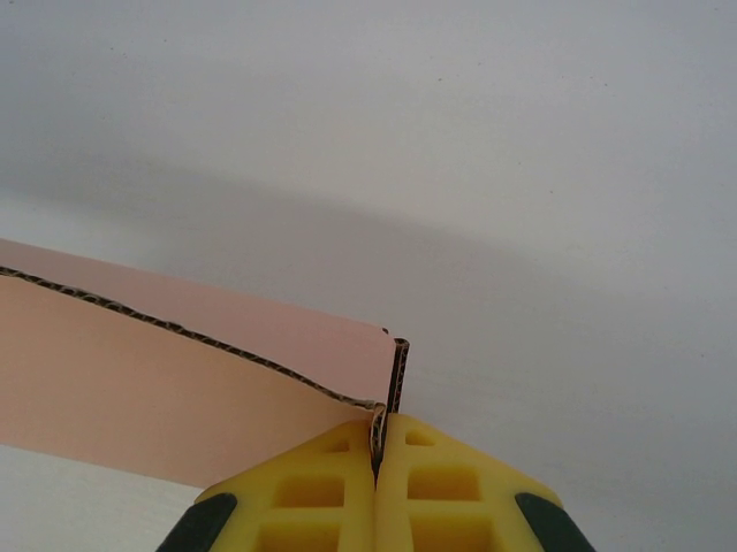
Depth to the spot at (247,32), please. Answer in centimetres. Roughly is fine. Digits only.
29
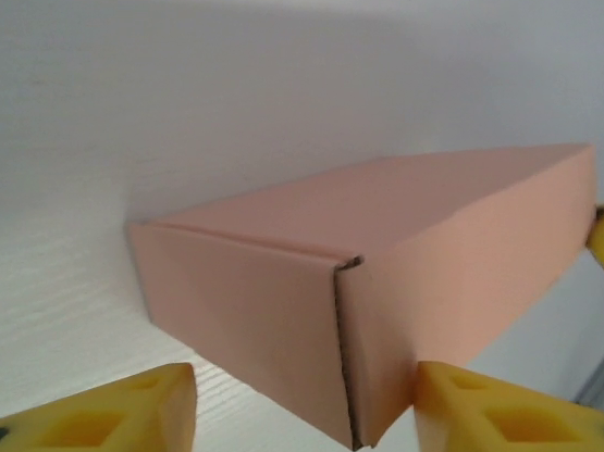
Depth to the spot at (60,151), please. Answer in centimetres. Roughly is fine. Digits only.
13
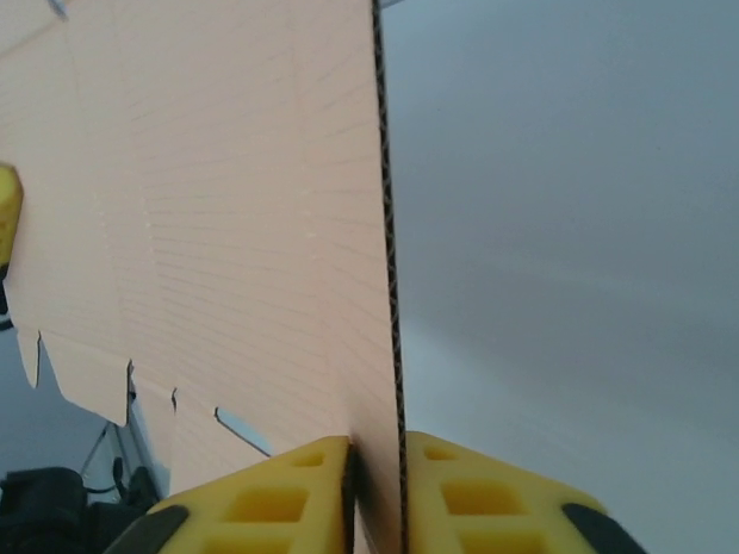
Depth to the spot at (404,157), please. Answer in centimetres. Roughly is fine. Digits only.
47
